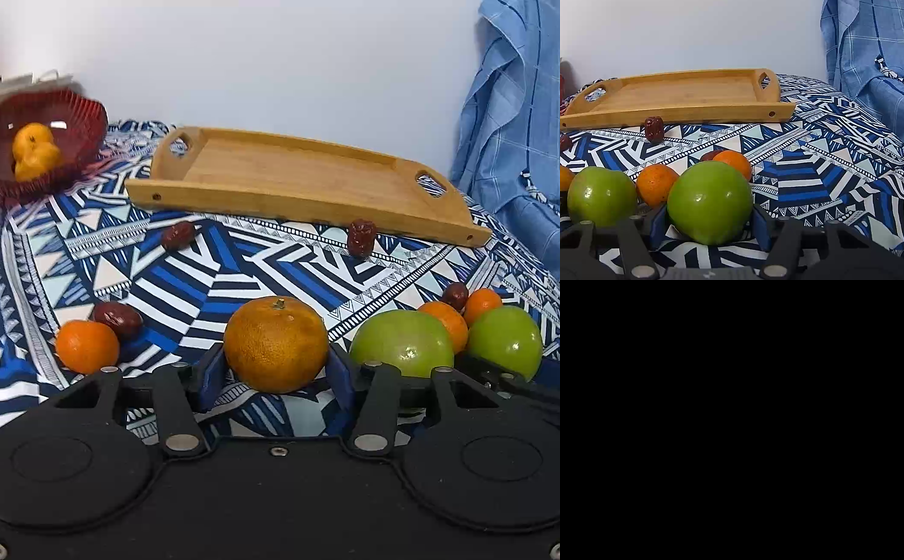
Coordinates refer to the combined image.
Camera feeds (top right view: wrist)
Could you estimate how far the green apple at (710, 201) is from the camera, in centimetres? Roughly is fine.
12 centimetres or so.

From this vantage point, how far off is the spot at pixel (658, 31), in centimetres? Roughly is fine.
Looks like 65 centimetres.

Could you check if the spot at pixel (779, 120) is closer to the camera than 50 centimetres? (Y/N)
Y

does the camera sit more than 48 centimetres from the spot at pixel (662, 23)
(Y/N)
Y

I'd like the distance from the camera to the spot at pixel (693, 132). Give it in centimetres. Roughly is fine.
I'd say 28 centimetres.

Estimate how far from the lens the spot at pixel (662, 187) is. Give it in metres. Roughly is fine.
It's 0.16 metres away.

